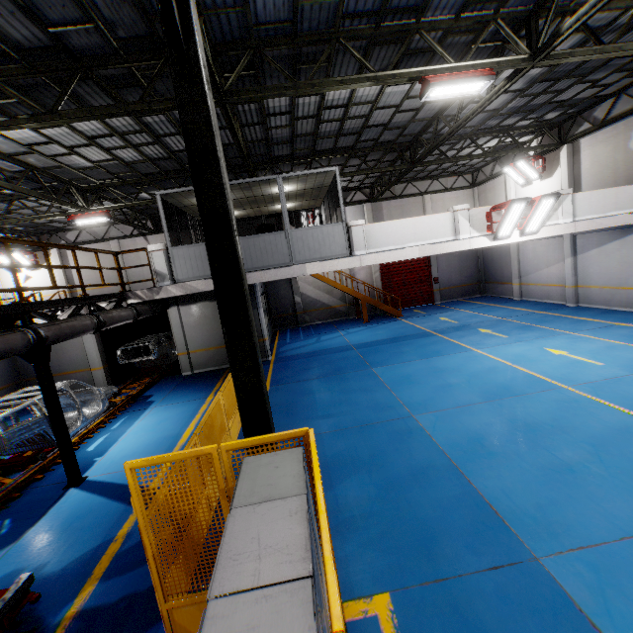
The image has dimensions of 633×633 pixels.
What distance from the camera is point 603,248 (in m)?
14.6

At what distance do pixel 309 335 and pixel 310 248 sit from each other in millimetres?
9386

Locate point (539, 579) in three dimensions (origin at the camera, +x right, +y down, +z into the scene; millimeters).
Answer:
(2603, 3064, 3693)

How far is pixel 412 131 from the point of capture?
45.2ft

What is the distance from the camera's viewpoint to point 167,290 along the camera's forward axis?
1065 cm

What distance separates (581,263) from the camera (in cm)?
1587

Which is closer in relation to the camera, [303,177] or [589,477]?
[589,477]

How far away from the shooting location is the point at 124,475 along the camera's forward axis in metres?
7.26

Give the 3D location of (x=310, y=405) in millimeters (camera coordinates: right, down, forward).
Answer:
(-192, 2648, 9469)

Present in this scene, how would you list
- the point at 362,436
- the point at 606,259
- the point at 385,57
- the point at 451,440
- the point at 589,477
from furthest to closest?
the point at 606,259 > the point at 385,57 > the point at 362,436 > the point at 451,440 > the point at 589,477

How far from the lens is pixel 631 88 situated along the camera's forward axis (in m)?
12.4

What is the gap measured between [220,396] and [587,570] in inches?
260

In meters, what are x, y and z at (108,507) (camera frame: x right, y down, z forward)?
(-4.07, 3.74, 6.19)

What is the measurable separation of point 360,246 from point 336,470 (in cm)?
729

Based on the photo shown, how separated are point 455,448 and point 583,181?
1601 cm

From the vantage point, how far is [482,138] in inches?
640

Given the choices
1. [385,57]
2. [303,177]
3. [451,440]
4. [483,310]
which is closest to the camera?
[451,440]

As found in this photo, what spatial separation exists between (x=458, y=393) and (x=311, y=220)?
17.0 metres

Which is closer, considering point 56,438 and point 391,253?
point 56,438

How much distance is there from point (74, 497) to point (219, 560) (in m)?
6.90

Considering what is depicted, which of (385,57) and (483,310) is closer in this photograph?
(385,57)

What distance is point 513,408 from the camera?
7469 mm

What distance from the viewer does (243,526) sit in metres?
2.28
